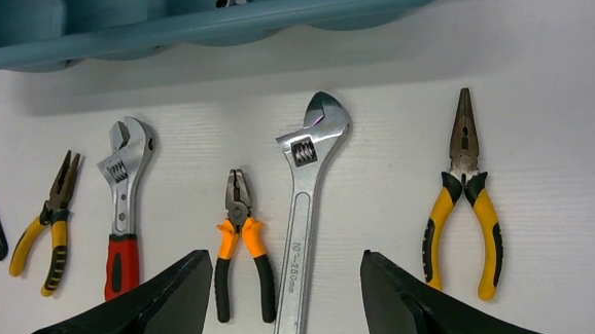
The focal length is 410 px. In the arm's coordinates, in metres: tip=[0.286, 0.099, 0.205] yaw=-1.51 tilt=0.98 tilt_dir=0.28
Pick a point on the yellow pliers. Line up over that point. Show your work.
Yellow pliers: at (464, 179)
Where the gripper would land: (364, 248)
Gap right in the image ≈ 0.079 m
Gap up in the image ≈ 0.053 m
Image right, in the arm's axes = (cos(yaw), sin(yaw)) = (cos(-1.51), sin(-1.51)) = (0.061, -0.998)
Image up, in the arm's axes = (-sin(yaw), cos(yaw)) = (0.998, 0.061)
Move = gap right × image right + gap up × image up = 0.079 × (0.061, -0.998) + 0.053 × (0.998, 0.061) = (0.058, -0.076) m
Goal = tip + move = (0.286, 0.099) + (0.058, -0.076) = (0.344, 0.023) m
Length of the move = √(0.058² + (-0.076)²) = 0.096 m
Lined up before moving (within 0.02 m)? 0.096 ≥ 0.02, so no
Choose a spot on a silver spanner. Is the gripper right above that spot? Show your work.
Silver spanner: at (309, 147)
Where the gripper would land: (364, 248)
Gap right in the image ≈ -0.045 m
Gap up in the image ≈ 0.088 m
Image right, in the arm's axes = (cos(yaw), sin(yaw)) = (cos(-1.51), sin(-1.51)) = (0.061, -0.998)
Image up, in the arm's axes = (-sin(yaw), cos(yaw)) = (0.998, 0.061)
Move = gap right × image right + gap up × image up = -0.045 × (0.061, -0.998) + 0.088 × (0.998, 0.061) = (0.085, 0.050) m
Goal = tip + move = (0.286, 0.099) + (0.085, 0.050) = (0.371, 0.149) m
Length of the move = √(0.085² + 0.050²) = 0.099 m
Lined up (within 0.02 m)? 0.099 ≥ 0.02, so no
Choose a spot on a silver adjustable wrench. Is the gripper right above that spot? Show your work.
Silver adjustable wrench: at (133, 138)
Where the gripper would land: (364, 248)
Gap right in the image ≈ -0.230 m
Gap up in the image ≈ 0.112 m
Image right, in the arm's axes = (cos(yaw), sin(yaw)) = (cos(-1.51), sin(-1.51)) = (0.061, -0.998)
Image up, in the arm's axes = (-sin(yaw), cos(yaw)) = (0.998, 0.061)
Move = gap right × image right + gap up × image up = -0.230 × (0.061, -0.998) + 0.112 × (0.998, 0.061) = (0.098, 0.236) m
Goal = tip + move = (0.286, 0.099) + (0.098, 0.236) = (0.384, 0.335) m
Length of the move = √(0.098² + 0.236²) = 0.256 m
Lined up (within 0.02 m)? 0.256 ≥ 0.02, so no
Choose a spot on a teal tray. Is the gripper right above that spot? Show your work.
Teal tray: at (124, 8)
Where the gripper would land: (364, 248)
Gap right in the image ≈ -0.247 m
Gap up in the image ≈ 0.256 m
Image right, in the arm's axes = (cos(yaw), sin(yaw)) = (cos(-1.51), sin(-1.51)) = (0.061, -0.998)
Image up, in the arm's axes = (-sin(yaw), cos(yaw)) = (0.998, 0.061)
Move = gap right × image right + gap up × image up = -0.247 × (0.061, -0.998) + 0.256 × (0.998, 0.061) = (0.240, 0.262) m
Goal = tip + move = (0.286, 0.099) + (0.240, 0.262) = (0.526, 0.361) m
Length of the move = √(0.240² + 0.262²) = 0.355 m
Lined up (within 0.02 m)? 0.355 ≥ 0.02, so no
